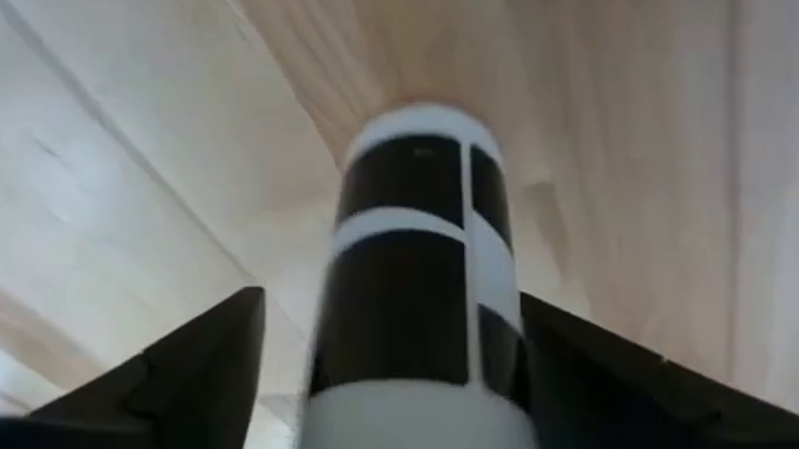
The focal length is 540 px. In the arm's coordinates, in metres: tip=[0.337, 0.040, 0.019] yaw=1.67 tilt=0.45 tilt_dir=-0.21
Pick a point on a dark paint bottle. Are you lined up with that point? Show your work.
Dark paint bottle: at (421, 300)
Where the gripper would land: (398, 206)
Gap right in the picture ≈ 0.004 m
Gap up in the picture ≈ 0.029 m (as if seen from straight overhead; perspective puts the point's pixel below the landing spot)
Picture right, in the arm's axes = (cos(yaw), sin(yaw)) = (cos(1.67), sin(1.67)) = (-0.099, 0.995)
Picture up, in the arm's axes = (-sin(yaw), cos(yaw)) = (-0.995, -0.099)
Move = gap right × picture right + gap up × picture up = 0.004 × (-0.099, 0.995) + 0.029 × (-0.995, -0.099) = (-0.029, 0.001) m
New position = tip + move = (0.337, 0.040) + (-0.029, 0.001) = (0.308, 0.041) m
Distance to move = √((-0.029)² + 0.001²) = 0.029 m
Lined up (within 0.02 m)? 0.029 ≥ 0.02, so no
